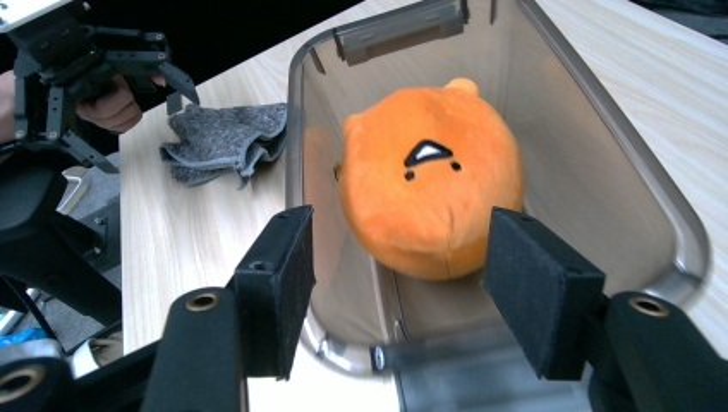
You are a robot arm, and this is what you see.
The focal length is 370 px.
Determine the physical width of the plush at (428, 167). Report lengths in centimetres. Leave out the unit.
11.2
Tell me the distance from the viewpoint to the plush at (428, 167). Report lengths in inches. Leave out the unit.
8.2
